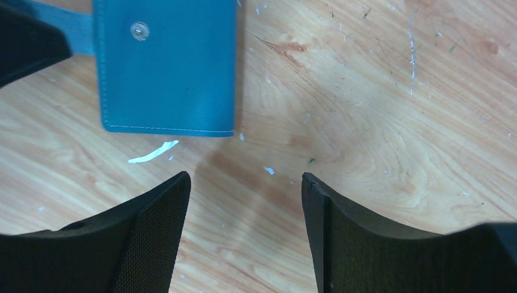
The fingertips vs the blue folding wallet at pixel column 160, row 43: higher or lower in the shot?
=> The fingertips are lower in the shot.
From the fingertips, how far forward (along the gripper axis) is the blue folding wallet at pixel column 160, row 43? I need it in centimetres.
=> Along the tool axis, the blue folding wallet at pixel column 160, row 43 sits beyond the tool tip by 4.5 cm.
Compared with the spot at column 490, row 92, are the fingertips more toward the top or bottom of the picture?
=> The fingertips are nearer the bottom of the picture than the spot at column 490, row 92.
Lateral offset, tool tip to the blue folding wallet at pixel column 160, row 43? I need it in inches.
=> The arm's lateral step to align the jaws with the blue folding wallet at pixel column 160, row 43 is 1.7 in left.
